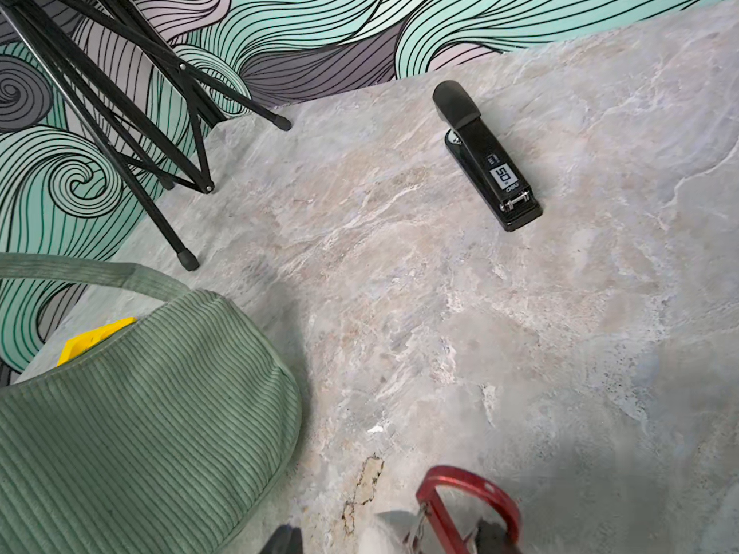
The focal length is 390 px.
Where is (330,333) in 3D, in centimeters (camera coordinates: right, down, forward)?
(-3.2, 4.4, 33.0)

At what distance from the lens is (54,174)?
1.933 feet

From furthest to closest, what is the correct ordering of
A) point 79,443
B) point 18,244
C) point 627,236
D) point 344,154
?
point 18,244 > point 344,154 > point 627,236 > point 79,443

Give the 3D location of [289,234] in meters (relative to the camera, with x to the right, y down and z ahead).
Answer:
(-0.084, -0.044, 0.417)

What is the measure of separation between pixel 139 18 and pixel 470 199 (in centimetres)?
62.1

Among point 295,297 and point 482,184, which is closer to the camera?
point 482,184

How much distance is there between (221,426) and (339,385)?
0.288 feet

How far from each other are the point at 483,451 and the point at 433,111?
313 mm

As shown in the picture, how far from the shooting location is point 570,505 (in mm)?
203

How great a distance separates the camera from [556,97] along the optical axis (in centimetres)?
33.4

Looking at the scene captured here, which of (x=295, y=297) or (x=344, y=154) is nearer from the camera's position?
(x=295, y=297)

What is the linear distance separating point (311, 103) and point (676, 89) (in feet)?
1.38

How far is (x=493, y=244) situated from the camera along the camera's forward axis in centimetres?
29.5

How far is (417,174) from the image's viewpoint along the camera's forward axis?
0.37 m

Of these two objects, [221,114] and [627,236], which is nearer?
[627,236]

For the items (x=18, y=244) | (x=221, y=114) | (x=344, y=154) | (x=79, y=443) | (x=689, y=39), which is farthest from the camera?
(x=221, y=114)

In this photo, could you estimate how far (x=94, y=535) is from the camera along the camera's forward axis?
19.5 cm

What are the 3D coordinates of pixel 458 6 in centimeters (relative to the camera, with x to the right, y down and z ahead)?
(10.6, -30.1, 44.4)

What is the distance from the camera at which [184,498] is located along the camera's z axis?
0.23m

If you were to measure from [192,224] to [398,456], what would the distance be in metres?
0.42

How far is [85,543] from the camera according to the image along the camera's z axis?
19.2 centimetres

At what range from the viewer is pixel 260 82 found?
0.65m

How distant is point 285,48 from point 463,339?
0.53 meters
